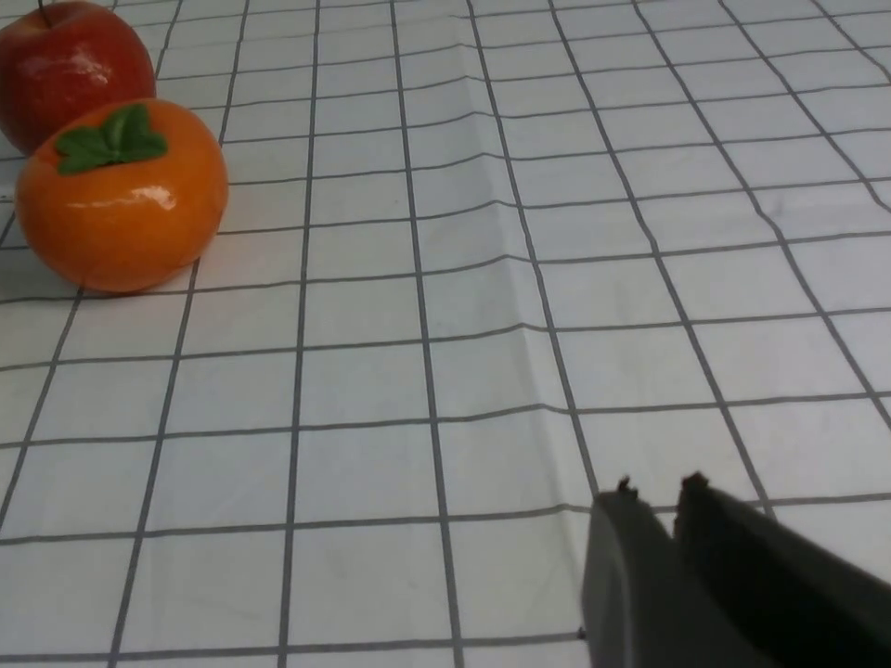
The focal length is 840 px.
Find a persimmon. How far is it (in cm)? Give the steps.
Location: (121, 184)
Endpoints: (34, 251), (217, 141)
Size in the image = √((217 − 34)² + (251 − 141)²) = 214 px
Real size ≈ 8.4 cm
Depth = focal length × real size ÷ size in the image = 840 × 8.4 ÷ 214 = 33.0 cm
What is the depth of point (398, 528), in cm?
25.6
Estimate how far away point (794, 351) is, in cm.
29.1
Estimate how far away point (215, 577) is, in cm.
25.1
